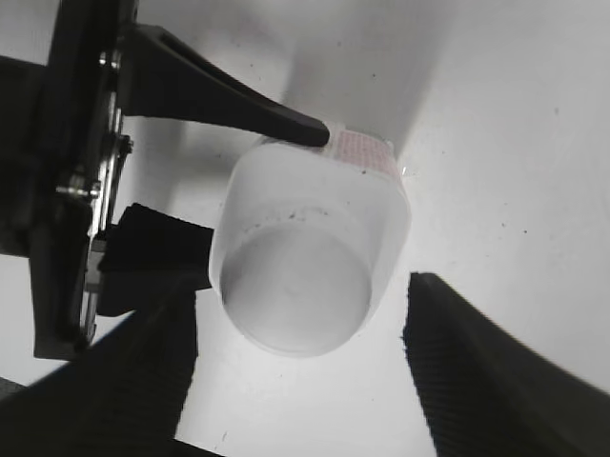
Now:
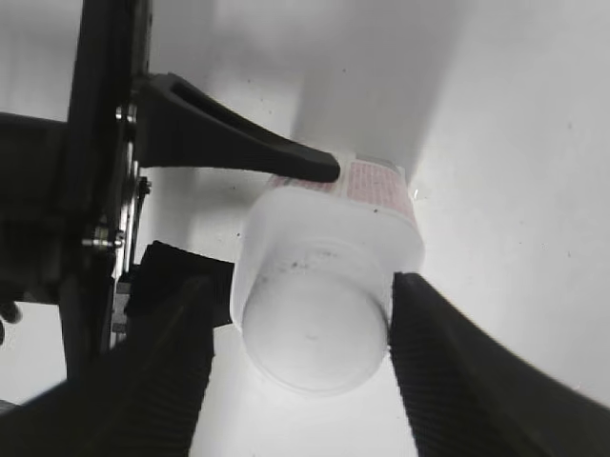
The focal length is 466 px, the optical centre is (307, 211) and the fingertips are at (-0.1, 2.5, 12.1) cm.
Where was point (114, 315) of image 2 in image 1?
[88, 275]
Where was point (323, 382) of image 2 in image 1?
[304, 342]
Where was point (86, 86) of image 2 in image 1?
[69, 27]
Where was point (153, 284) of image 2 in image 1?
[130, 244]
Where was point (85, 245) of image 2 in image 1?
[59, 192]
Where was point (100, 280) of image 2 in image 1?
[74, 233]
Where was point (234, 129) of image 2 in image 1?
[225, 84]
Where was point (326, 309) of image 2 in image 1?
[309, 267]
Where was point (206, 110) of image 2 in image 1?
[195, 63]
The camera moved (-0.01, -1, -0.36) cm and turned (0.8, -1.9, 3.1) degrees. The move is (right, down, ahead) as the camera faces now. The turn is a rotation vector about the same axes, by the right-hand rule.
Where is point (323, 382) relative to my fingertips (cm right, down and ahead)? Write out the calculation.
Match in image 1: (304, 342)
Lens distortion: small
With the camera's turn undone = (304, 342) rotated by (-0.8, 1.9, -3.1) degrees = (327, 349)
Shift in y = 349 - 382 = -33 px
Pixels from centre = 349 - 211 = 138 px
Depth = (focal length * move down - pixels from centre * move ahead) / shift = (466 * (-1) - 138 * (-0.36)) / (-33) = (-466 - (-49.68)) / (-33) = -416.32 / (-33) = 12.6 cm
Right of the camera = (x - centre x) * depth / focal length = (323 - 307) * 12.6 / 466 = 0.4 cm
Down from the camera = (y - centre y) * depth / focal length = (382 - 211) * 12.6 / 466 = 4.6 cm
Offset = (right, down, depth) - fingertips = (0.4, 4.6, 12.6) - (-0.1, 2.5, 12.1) = (0.5, 2.1, 0.5) cm
Between the fingers? no
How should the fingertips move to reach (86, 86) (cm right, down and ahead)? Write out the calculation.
Match in image 1: (69, 27)
Lens distortion: small
With the camera's turn undone = (69, 27) rotated by (-0.8, 1.9, -3.1) degrees = (80, 50)
Shift in y = 50 - 86 = -36 px
Pixels from centre = 50 - 211 = -161 px
Depth = (focal length * move down - pixels from centre * move ahead) / shift = (466 * (-1) - (-161) * (-0.36)) / (-36) = (-466 - 57.96) / (-36) = -523.96 / (-36) = 14.6 cm
Right of the camera = (x - centre x) * depth / focal length = (86 - 307) * 14.6 / 466 = -6.9 cm
Down from the camera = (y - centre y) * depth / focal length = (86 - 211) * 14.6 / 466 = -3.9 cm
Offset = (right, down, depth) - fingertips = (-6.9, -3.9, 14.6) - (-0.1, 2.5, 12.1) = (-6.8, -6.4, 2.5) cm
Between the fingers? no
